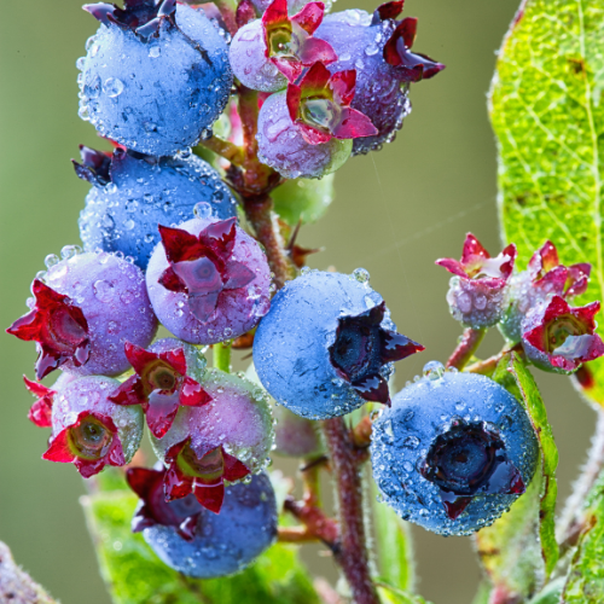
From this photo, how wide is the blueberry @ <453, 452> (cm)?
1.0 cm
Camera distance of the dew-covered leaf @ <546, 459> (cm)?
6.7 cm
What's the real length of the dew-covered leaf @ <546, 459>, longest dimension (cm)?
1.4 cm
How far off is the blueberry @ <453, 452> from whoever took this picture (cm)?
6.6 cm
